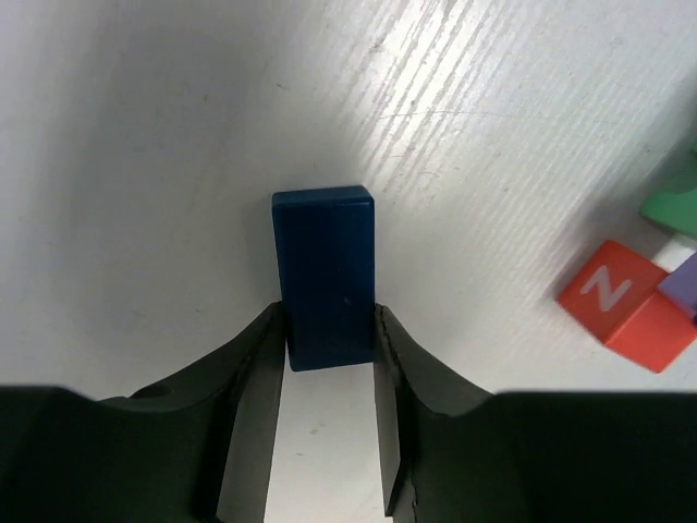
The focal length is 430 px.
the blue brick aperture needed = 2.9 cm
distance camera to the red-orange block = 13.9 cm
estimated depth of the blue brick = 12.4 cm
est. distance the blue brick seen at (x=322, y=226) to the red-orange block seen at (x=613, y=296) = 9.8 cm
